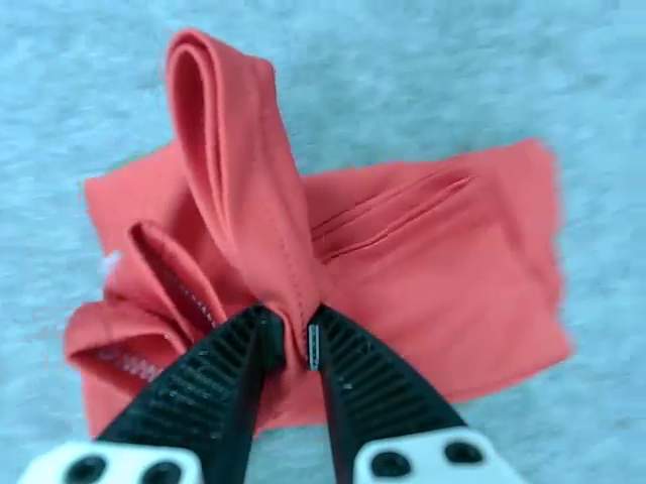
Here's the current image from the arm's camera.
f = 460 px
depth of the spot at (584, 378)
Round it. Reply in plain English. From the lens, the spot at (584, 378) is about 24 cm away.
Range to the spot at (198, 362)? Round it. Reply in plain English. The estimated depth of the spot at (198, 362) from the camera is 10 cm.
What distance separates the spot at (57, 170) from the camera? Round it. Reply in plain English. The distance from the camera to the spot at (57, 170) is 20 cm.
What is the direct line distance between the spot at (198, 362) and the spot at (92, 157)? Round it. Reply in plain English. The 3D distance between the spot at (198, 362) and the spot at (92, 157) comes to 13 cm.
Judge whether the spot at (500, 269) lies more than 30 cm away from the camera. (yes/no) no
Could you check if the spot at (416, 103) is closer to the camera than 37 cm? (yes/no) yes
